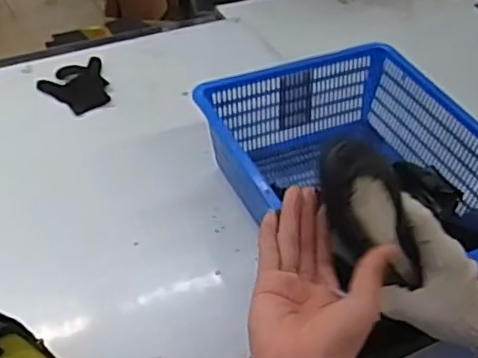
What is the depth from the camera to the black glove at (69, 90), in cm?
122.5
